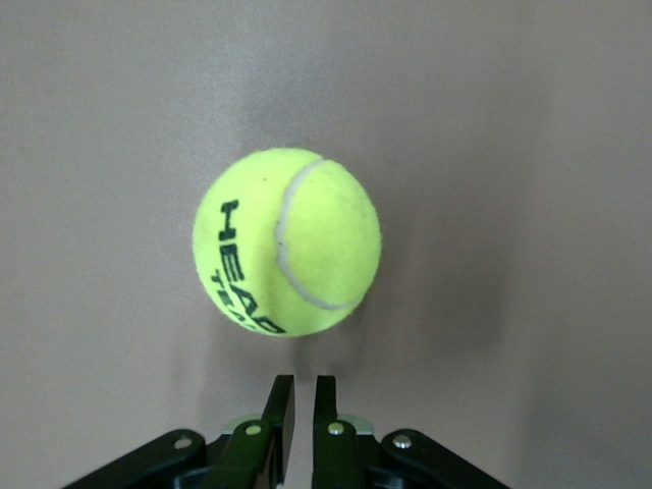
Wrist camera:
- range pixel (274, 463) to the ball located at (286, 241): 7 cm
- the ball located at (286, 241) depth from viewpoint: 11 cm
- farther from lens, pixel (284, 38) or pixel (619, 454): pixel (619, 454)
- nearer to lens (pixel (431, 105) / pixel (274, 463)): pixel (274, 463)
- pixel (436, 172) / pixel (431, 105) distance: 3 cm
- depth at pixel (503, 280): 18 cm
